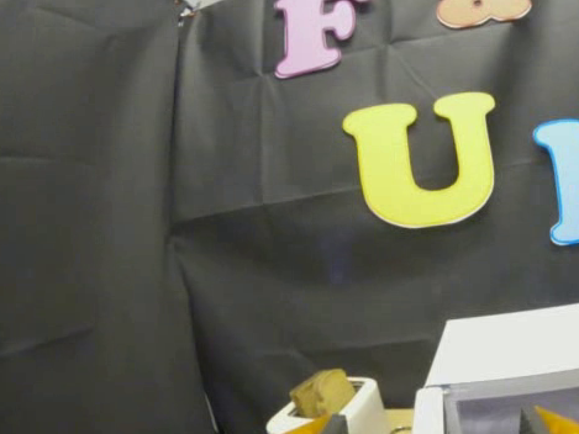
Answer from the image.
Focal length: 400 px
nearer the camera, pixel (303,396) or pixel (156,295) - pixel (303,396)
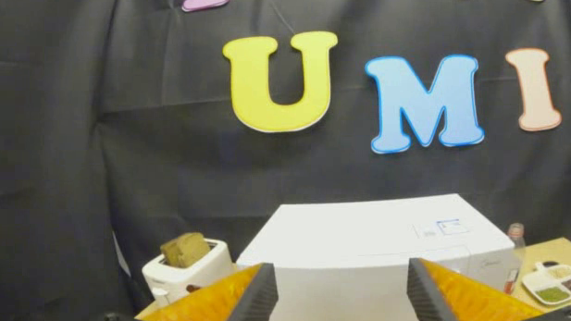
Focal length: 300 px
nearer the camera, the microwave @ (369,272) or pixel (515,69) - the microwave @ (369,272)
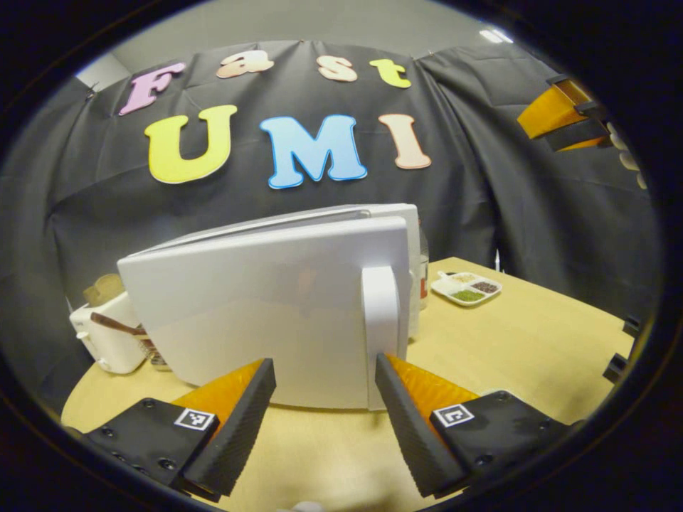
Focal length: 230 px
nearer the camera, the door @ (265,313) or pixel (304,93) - the door @ (265,313)
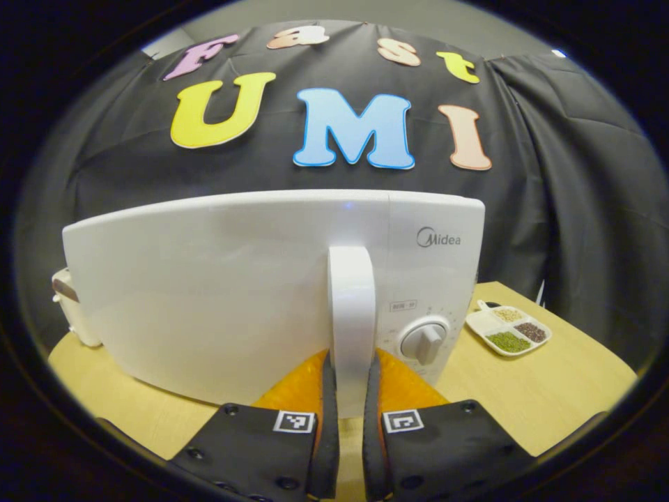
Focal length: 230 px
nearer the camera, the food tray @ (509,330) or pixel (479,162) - the food tray @ (509,330)
